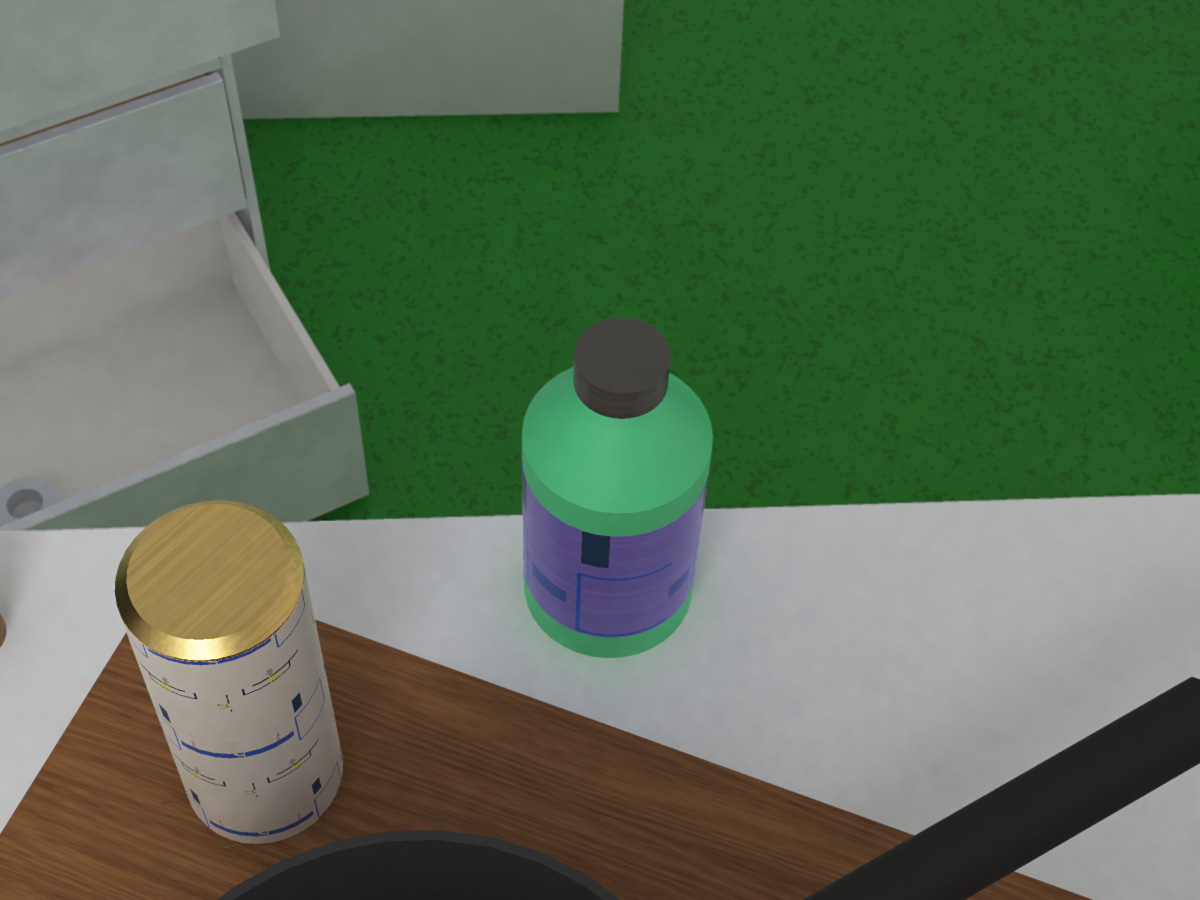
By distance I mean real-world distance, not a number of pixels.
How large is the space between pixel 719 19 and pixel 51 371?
2.772ft

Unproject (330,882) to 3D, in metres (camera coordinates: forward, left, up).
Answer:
(0.511, 0.077, -0.124)

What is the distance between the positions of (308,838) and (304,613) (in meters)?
0.121

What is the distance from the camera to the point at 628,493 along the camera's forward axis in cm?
56.5

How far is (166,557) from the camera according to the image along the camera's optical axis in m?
0.505

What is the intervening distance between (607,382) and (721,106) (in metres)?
1.452

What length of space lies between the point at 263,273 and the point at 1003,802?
1.222 meters

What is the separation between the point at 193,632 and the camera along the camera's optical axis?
1.613 feet

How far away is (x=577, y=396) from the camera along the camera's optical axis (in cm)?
56.2

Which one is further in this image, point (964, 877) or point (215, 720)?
point (215, 720)

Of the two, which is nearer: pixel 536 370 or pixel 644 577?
pixel 644 577

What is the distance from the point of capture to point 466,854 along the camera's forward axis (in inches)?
19.89

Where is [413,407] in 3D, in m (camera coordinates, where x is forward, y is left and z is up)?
(1.697, 0.177, 0.040)

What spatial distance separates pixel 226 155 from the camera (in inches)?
60.76

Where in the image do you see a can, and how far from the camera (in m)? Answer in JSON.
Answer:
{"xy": [234, 667], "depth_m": 0.498}

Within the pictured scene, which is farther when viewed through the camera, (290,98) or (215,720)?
(290,98)

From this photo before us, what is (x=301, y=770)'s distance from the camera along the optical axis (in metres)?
0.565

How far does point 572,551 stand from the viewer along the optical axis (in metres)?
0.592
